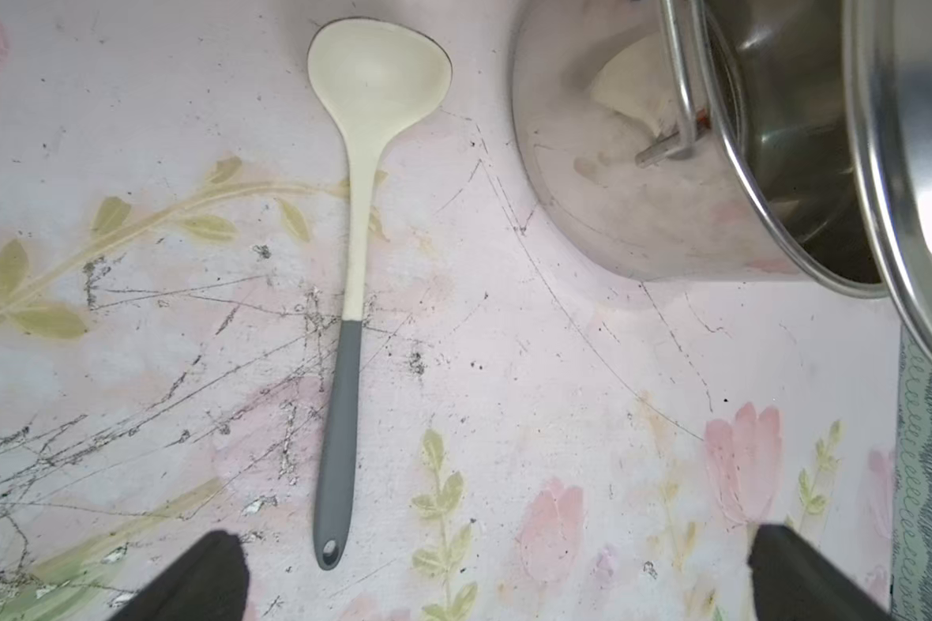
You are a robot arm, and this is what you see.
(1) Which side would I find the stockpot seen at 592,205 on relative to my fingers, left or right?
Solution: Right.
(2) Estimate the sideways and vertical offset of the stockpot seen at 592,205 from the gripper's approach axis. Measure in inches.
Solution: Right: 2.3 inches and down: 1.3 inches.
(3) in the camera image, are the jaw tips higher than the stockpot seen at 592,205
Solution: No.
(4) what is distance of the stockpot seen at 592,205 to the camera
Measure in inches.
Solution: 12.8 inches.
